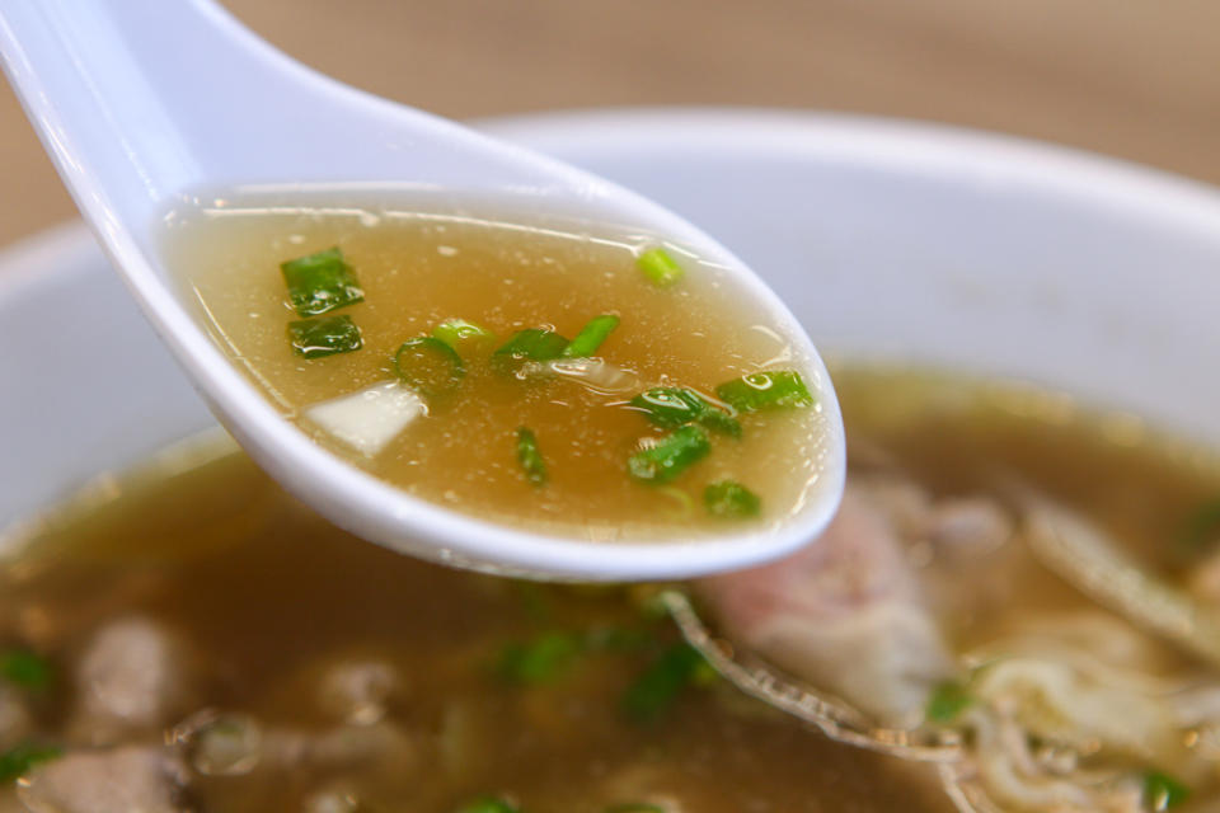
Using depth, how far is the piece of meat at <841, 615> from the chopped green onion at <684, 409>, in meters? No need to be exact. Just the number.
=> 0.06
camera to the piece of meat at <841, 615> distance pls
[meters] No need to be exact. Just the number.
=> 0.20
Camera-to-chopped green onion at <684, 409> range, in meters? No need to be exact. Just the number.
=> 0.15
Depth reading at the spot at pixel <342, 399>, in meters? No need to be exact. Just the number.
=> 0.15
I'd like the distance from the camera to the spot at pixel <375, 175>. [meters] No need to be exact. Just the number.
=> 0.17
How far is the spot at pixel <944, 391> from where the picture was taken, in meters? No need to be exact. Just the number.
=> 0.23
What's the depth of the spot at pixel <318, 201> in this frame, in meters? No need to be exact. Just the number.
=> 0.17
